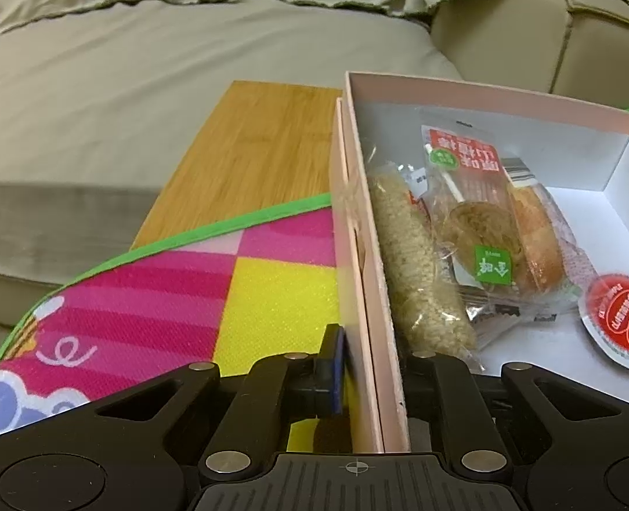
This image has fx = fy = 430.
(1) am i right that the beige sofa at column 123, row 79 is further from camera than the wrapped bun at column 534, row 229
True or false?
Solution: True.
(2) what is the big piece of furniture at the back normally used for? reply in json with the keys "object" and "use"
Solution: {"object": "sofa", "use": "sitting or lounging on"}
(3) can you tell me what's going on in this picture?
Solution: a black gripper is reaching over the side of a pink-edged box holding packaged snacks, with a colourful mat, a wooden surface and a beige sofa around it.
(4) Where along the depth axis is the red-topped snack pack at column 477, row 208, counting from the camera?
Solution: The camera is 6.6 in from the red-topped snack pack at column 477, row 208.
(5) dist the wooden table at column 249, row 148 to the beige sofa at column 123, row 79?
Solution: roughly 13.0 in
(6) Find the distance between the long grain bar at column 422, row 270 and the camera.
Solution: Maybe 5.8 in.
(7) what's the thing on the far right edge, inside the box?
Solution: a round item with a red and white label
